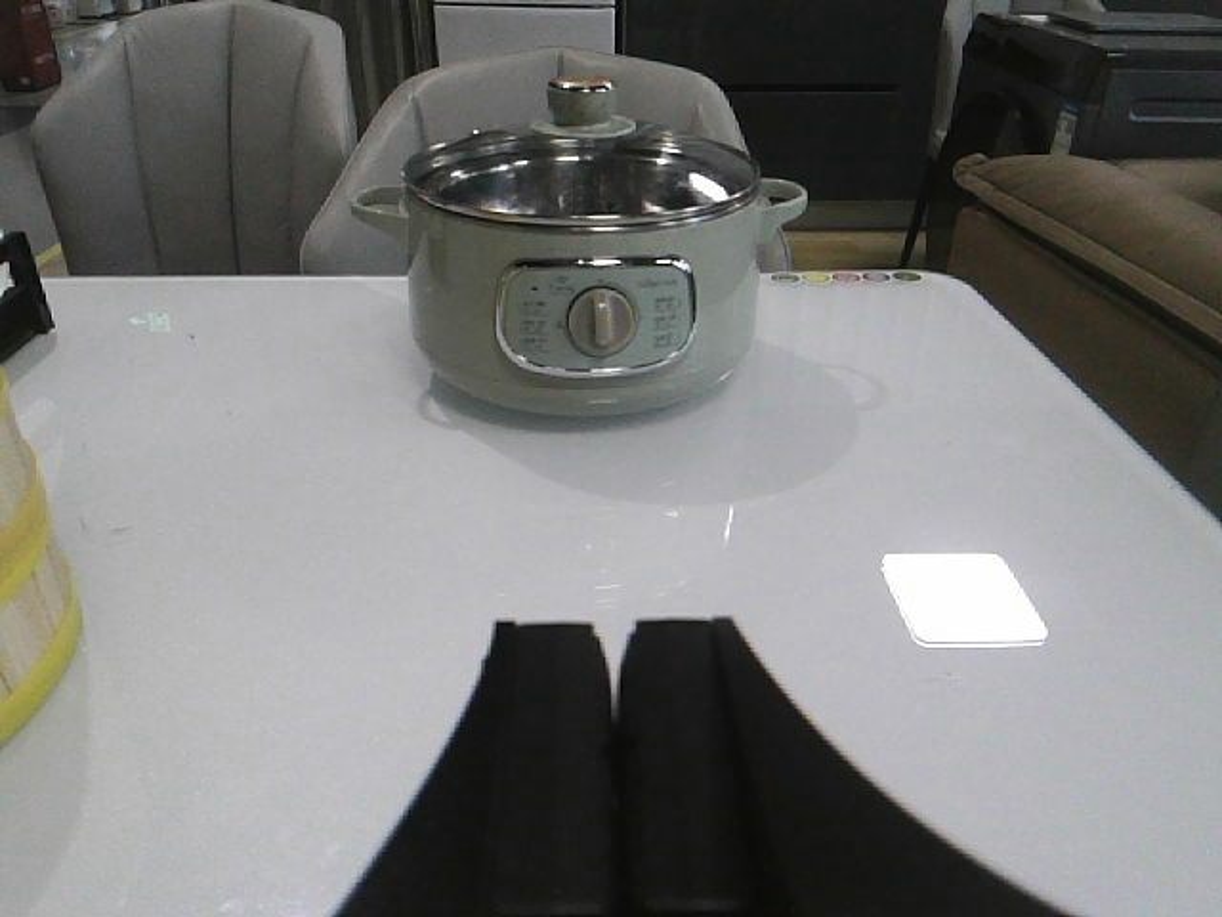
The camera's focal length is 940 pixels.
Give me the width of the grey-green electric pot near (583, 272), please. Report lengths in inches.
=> 10.0in
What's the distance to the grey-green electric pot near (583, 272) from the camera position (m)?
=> 0.540m
